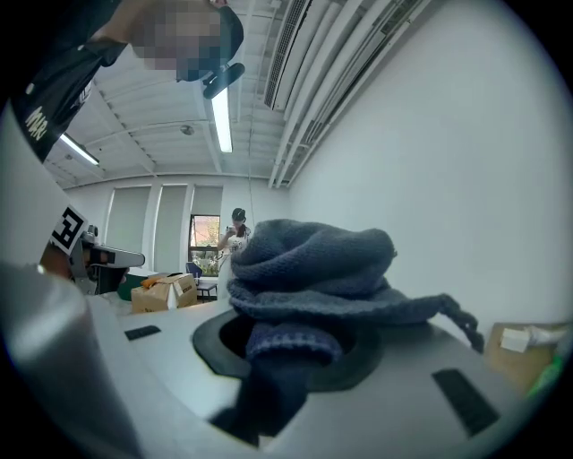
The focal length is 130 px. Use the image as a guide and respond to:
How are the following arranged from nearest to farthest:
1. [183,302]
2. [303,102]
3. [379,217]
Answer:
1. [379,217]
2. [303,102]
3. [183,302]

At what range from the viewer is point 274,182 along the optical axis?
10.029 ft

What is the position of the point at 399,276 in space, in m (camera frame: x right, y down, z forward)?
(0.692, 0.317, 0.707)

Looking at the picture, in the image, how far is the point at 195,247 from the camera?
8.668 feet

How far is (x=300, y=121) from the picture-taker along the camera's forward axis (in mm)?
1435

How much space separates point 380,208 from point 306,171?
1555 millimetres

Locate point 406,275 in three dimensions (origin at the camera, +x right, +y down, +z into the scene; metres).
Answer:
(0.706, 0.299, 0.660)

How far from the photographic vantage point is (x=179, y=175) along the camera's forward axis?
2.554 metres

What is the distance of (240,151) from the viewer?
2259 millimetres

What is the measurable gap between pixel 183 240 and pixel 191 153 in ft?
5.795

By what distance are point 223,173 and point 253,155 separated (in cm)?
77.1

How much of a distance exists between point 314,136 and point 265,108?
0.770 meters

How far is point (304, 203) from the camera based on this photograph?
2.222m

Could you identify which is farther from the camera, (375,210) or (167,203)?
(167,203)

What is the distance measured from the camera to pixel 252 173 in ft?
9.178

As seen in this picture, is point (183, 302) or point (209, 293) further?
point (209, 293)

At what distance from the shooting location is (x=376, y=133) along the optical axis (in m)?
0.843

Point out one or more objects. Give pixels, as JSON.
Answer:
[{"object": "cloth", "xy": [309, 270]}]
